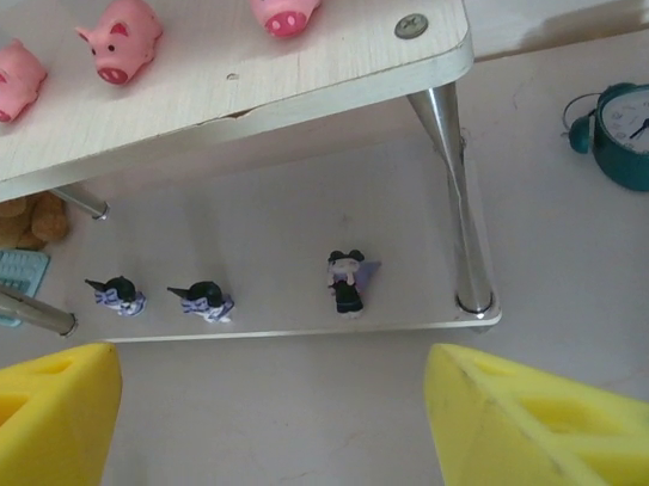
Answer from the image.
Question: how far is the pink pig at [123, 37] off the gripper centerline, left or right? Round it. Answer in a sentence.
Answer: Lining my fingers up with the pink pig at [123, 37] takes a sideways move of 7 cm left.

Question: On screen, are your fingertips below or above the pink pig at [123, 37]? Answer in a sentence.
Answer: The fingertips appear below the pink pig at [123, 37] in the camera image.

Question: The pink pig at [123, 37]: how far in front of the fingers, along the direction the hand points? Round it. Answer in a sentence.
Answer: The approach-axis offset between the TCP and the pink pig at [123, 37] is 17 cm.

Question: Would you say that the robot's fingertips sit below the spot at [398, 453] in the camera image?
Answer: No.

